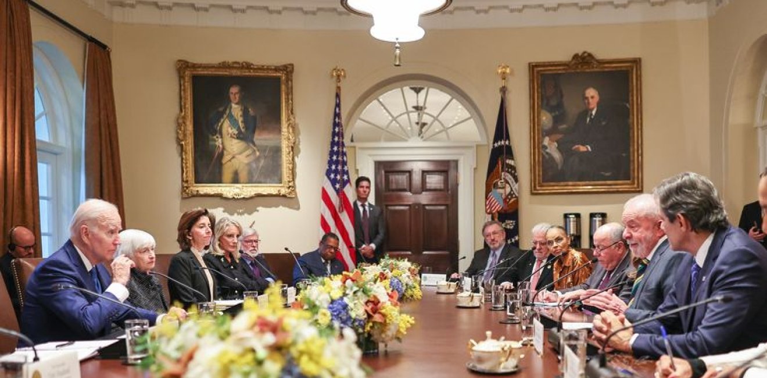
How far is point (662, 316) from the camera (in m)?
2.004
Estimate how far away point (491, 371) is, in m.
2.277
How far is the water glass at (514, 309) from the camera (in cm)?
365.4
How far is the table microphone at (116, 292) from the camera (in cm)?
308.2
